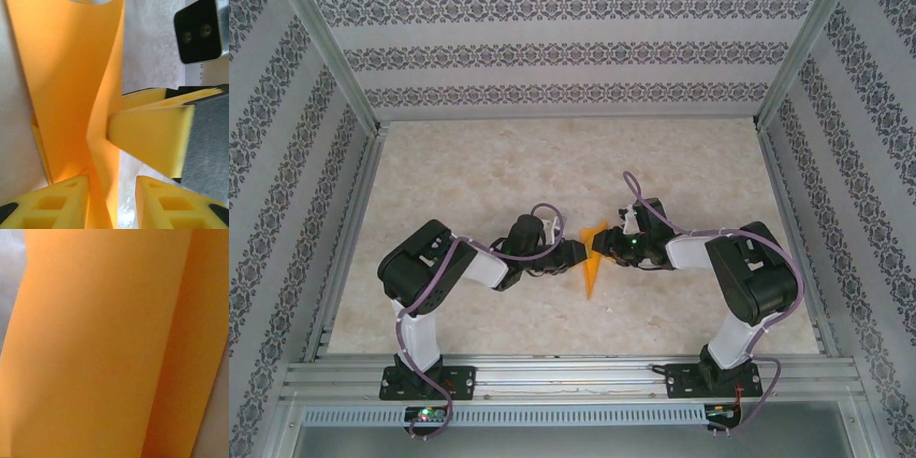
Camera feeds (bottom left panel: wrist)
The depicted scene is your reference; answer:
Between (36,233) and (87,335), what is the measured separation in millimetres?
46

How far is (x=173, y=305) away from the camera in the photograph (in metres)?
0.075

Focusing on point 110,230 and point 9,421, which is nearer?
point 110,230

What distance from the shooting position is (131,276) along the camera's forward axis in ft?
0.241

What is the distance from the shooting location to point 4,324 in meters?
0.140

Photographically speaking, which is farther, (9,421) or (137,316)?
(9,421)

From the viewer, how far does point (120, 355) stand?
7.7 centimetres

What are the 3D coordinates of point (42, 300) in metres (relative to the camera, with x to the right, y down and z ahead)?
(-0.017, -0.011, 0.089)

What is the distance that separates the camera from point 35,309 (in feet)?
0.300

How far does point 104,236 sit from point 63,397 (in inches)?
1.44

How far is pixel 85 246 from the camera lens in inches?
3.07

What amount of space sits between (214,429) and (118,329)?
31 millimetres

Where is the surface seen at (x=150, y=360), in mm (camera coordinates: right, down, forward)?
(7, 3, 77)

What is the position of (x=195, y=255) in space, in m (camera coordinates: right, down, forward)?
(0.016, -0.018, 0.076)

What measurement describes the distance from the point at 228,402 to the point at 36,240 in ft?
0.226

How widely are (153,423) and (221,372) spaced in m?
0.020

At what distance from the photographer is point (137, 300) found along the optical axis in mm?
74

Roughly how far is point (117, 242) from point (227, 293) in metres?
0.024

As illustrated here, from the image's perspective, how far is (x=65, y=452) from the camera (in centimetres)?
8.6

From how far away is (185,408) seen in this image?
0.277ft
